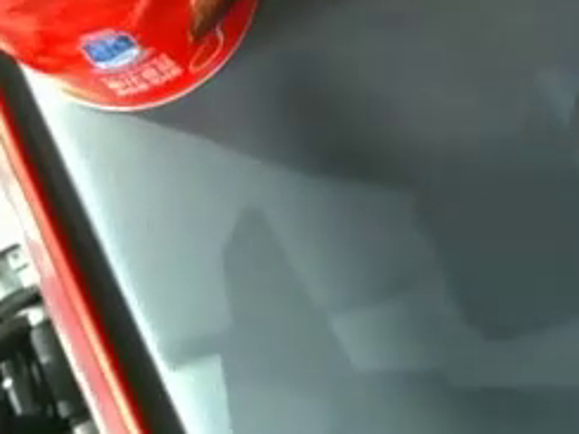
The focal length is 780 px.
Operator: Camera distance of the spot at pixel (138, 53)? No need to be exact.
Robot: About 0.16 m.
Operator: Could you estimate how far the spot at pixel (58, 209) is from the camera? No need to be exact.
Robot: About 0.19 m.
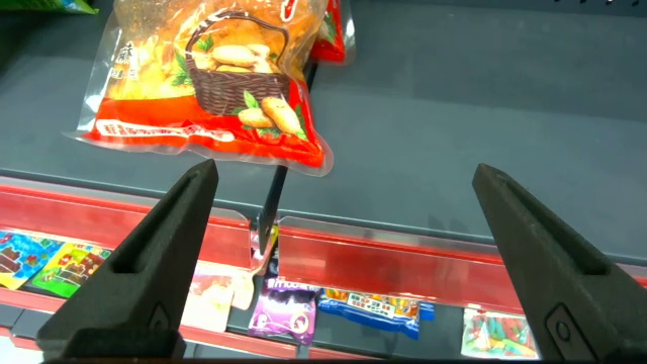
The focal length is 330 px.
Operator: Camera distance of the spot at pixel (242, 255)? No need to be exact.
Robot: About 0.22 m.
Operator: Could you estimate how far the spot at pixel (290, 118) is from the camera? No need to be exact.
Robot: About 0.21 m.
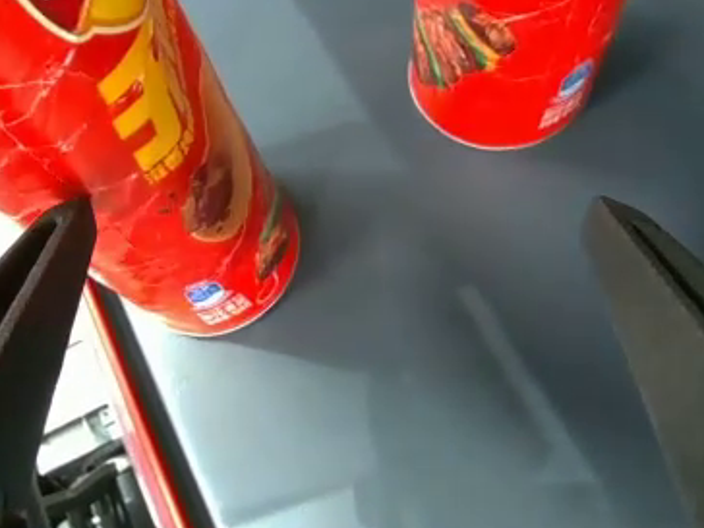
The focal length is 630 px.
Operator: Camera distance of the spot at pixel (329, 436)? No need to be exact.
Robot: About 0.22 m.
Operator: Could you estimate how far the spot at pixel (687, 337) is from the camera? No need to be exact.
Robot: About 0.10 m.
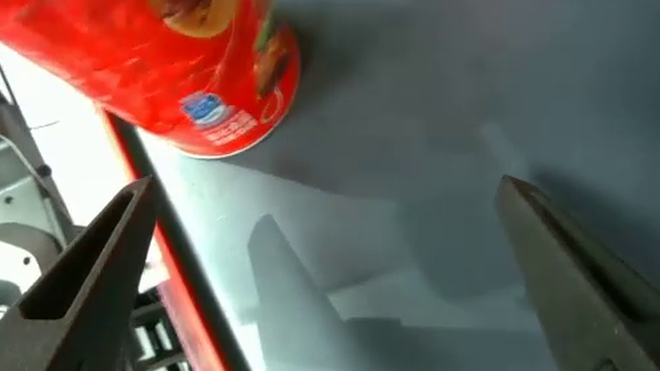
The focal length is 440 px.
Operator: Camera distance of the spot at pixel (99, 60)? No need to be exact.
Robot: About 0.09 m.
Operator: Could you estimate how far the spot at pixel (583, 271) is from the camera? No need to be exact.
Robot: About 0.09 m.
